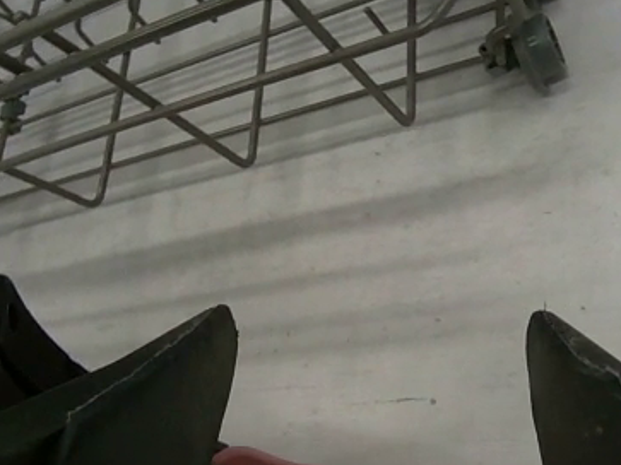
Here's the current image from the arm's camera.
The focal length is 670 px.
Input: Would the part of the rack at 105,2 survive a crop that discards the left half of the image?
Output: no
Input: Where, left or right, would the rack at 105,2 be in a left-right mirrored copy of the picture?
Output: right
